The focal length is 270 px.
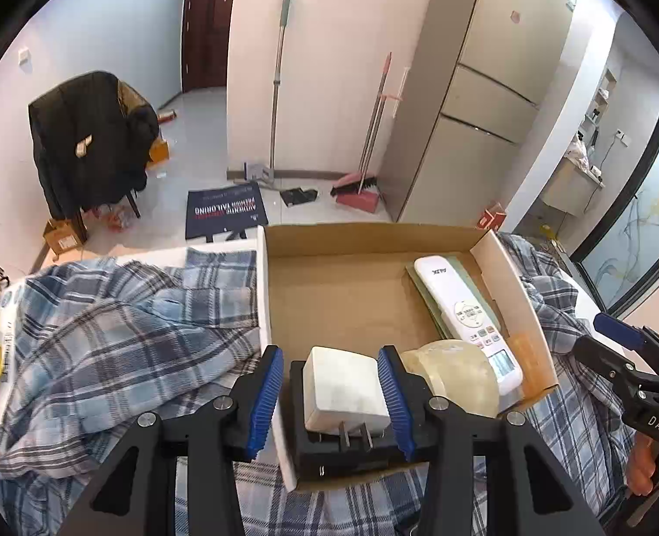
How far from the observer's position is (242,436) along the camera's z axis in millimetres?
61

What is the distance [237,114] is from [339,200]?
2.489ft

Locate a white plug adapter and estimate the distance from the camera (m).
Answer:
(342, 394), 0.116 m

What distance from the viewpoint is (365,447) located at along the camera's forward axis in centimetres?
11.0

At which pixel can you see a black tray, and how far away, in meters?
(344, 455), 0.108 meters

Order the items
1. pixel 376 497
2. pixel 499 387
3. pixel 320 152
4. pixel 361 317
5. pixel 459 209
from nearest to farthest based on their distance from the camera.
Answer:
pixel 376 497
pixel 499 387
pixel 361 317
pixel 459 209
pixel 320 152

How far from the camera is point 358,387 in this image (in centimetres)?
12.1

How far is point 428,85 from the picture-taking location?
944mm

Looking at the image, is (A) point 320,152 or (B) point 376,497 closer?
(B) point 376,497

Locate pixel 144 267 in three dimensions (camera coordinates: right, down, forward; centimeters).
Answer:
(-16.4, -0.3, 19.6)

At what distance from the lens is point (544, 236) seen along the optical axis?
6.321 feet

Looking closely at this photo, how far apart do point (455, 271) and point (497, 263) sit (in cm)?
5.8

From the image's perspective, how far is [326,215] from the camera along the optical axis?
141.4 cm

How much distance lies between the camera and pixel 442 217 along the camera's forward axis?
1363mm

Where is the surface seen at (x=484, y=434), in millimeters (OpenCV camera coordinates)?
(46, 48, 57)

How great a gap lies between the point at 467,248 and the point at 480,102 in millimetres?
994

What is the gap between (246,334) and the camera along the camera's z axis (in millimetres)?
188

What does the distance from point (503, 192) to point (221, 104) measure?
2945mm

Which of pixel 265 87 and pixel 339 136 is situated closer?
pixel 265 87
